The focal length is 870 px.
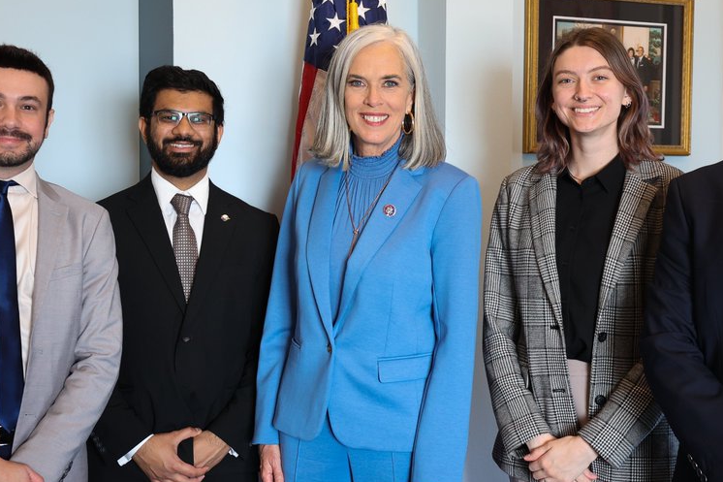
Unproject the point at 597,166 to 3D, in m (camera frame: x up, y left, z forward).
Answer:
(0.20, -0.62, 2.27)

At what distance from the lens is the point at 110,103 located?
10.8 ft

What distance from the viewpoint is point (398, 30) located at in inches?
87.6

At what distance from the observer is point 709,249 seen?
1.89m

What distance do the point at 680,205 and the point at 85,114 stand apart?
222 centimetres

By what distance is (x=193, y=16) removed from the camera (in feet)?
10.2

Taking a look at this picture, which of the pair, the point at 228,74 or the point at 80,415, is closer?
the point at 80,415

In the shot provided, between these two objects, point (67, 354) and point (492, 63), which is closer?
point (67, 354)

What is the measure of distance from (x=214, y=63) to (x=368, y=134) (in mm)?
1179

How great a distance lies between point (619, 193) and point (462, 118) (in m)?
0.89

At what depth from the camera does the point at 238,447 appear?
7.98 ft

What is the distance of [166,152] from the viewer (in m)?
2.49

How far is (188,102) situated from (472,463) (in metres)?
1.58

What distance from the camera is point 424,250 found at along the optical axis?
2.13 m

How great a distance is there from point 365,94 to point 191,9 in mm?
1215

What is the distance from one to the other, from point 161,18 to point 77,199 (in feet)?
3.17

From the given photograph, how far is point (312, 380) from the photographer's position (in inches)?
84.4

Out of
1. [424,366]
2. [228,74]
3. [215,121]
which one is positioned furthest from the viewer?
[228,74]

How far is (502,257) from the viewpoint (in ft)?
7.80

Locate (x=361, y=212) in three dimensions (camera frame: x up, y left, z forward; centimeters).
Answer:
(7, 0, 221)

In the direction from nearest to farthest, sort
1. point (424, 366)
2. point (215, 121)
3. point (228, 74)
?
point (424, 366) → point (215, 121) → point (228, 74)

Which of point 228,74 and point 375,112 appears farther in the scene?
point 228,74

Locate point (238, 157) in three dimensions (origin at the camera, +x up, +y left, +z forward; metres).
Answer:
(0.31, 0.45, 3.20)
